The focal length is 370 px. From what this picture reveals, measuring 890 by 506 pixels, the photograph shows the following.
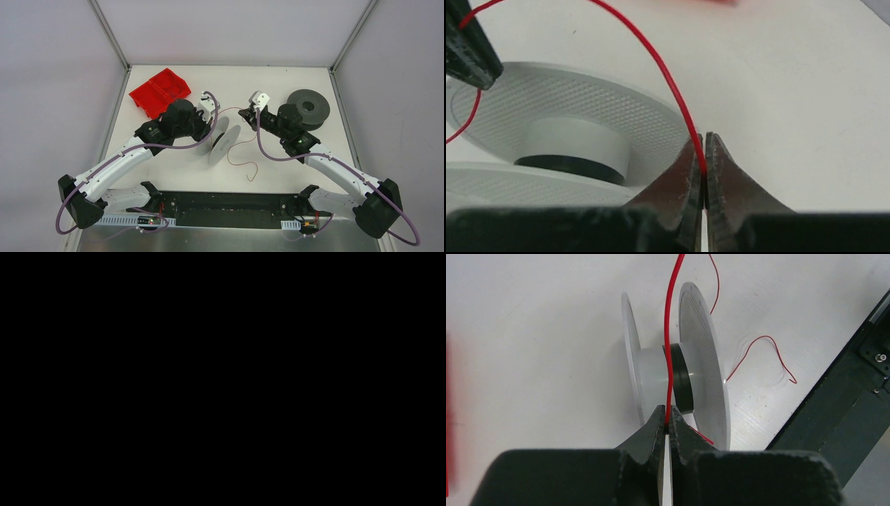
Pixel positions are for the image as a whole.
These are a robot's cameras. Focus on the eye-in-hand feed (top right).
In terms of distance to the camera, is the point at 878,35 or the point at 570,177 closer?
the point at 570,177

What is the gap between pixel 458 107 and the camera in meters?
0.267

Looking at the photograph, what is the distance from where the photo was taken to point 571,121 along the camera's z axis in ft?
0.876

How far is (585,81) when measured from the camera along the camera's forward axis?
22.4 cm

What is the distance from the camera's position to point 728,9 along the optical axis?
52.7 centimetres

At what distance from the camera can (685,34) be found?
1.629 ft

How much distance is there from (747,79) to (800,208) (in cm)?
17.4

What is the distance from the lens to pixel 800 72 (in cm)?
48.3

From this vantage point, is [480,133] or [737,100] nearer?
[480,133]

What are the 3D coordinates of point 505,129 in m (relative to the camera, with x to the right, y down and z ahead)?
(-0.117, 0.001, 0.279)

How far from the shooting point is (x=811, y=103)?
0.462 meters

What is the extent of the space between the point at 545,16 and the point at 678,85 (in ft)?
0.659

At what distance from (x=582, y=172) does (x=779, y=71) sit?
32.5 cm

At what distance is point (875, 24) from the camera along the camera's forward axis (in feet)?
1.773

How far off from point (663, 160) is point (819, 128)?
231mm

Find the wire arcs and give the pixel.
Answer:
(639, 34)

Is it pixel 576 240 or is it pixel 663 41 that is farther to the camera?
pixel 663 41

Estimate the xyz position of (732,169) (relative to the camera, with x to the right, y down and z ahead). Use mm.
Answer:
(18, 12, 102)
